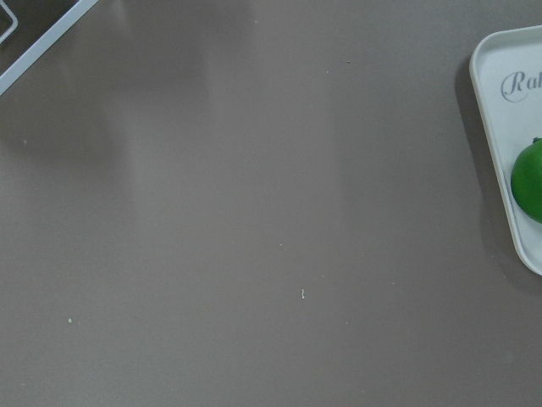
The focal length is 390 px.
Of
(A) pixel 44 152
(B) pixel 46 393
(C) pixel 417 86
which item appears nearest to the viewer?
(B) pixel 46 393

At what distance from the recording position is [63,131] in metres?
0.335

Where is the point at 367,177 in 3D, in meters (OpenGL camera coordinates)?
(0.083, 0.024, -0.341)

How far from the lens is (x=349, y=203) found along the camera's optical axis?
13.29 inches

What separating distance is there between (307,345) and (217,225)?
12.4cm

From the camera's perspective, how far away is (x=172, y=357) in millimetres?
315

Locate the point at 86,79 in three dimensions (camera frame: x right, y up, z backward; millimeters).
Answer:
(-160, 110, -341)

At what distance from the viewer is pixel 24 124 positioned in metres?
0.334

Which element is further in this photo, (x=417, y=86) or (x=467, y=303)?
(x=417, y=86)

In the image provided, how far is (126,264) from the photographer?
1.060ft

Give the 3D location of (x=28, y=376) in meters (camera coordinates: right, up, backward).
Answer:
(-0.192, -0.135, -0.309)

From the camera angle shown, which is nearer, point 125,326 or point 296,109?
point 125,326

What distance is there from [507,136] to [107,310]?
37.3 cm

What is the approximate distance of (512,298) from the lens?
334 millimetres

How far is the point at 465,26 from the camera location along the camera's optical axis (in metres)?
0.363

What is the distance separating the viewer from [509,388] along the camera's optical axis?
324 mm

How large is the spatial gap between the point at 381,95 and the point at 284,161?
106 mm

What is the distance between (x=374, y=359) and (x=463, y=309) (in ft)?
0.284

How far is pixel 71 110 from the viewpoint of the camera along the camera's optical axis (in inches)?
13.28

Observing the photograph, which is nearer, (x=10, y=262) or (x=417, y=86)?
(x=10, y=262)

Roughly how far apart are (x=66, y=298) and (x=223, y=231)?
13.7 centimetres

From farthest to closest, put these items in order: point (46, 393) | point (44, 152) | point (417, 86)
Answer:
1. point (417, 86)
2. point (44, 152)
3. point (46, 393)

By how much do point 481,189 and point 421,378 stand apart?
0.553ft
